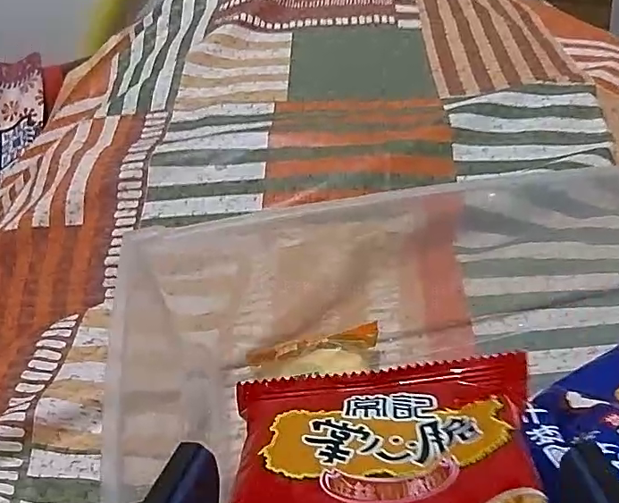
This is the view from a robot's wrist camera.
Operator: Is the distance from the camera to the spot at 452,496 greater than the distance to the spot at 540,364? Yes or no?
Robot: no
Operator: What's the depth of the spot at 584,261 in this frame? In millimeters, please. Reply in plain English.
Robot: Approximately 258 millimeters.
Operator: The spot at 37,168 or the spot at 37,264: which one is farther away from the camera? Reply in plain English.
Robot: I think the spot at 37,168.
